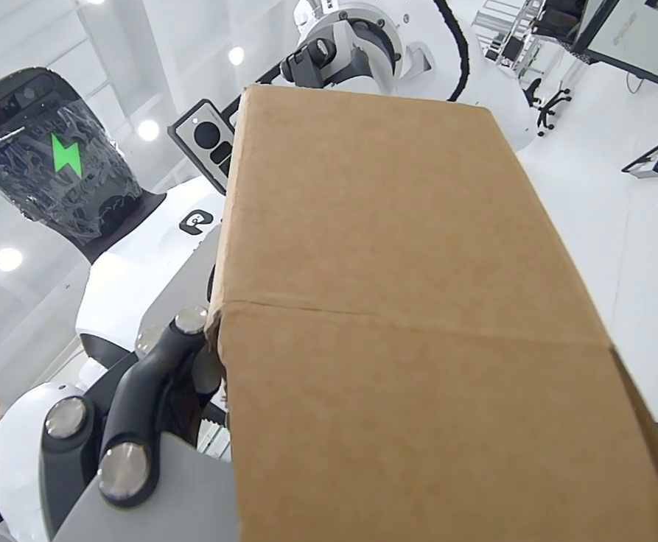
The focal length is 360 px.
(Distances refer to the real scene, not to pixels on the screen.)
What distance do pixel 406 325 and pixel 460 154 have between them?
5.2 centimetres

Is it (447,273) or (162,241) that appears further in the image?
(162,241)

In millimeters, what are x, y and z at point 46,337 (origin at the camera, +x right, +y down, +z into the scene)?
(-3530, 878, 3937)

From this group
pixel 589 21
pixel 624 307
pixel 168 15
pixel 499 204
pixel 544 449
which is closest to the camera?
pixel 544 449

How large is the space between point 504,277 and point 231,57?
18.782 ft

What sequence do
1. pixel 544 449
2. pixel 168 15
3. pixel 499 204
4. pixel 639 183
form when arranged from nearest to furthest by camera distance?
pixel 544 449 → pixel 499 204 → pixel 639 183 → pixel 168 15

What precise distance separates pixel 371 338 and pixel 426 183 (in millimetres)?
42

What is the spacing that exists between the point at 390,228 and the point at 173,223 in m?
0.30

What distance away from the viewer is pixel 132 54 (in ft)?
11.04

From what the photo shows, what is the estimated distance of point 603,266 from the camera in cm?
197.4

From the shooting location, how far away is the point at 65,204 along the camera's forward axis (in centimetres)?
35.6

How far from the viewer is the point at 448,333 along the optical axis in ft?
0.23

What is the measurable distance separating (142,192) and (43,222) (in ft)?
0.41

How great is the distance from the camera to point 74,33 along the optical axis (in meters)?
2.60

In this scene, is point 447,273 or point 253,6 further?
point 253,6

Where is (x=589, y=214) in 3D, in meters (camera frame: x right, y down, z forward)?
(1.571, -0.340, 2.328)

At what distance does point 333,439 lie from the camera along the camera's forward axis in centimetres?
5.7

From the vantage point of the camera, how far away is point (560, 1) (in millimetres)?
2253

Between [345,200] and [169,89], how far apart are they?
15.634 feet

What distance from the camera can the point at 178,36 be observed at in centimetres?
370.8

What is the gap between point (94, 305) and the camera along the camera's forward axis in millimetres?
338

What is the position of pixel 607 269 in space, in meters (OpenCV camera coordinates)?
(1.374, -0.009, 1.939)

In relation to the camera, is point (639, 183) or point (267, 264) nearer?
point (267, 264)
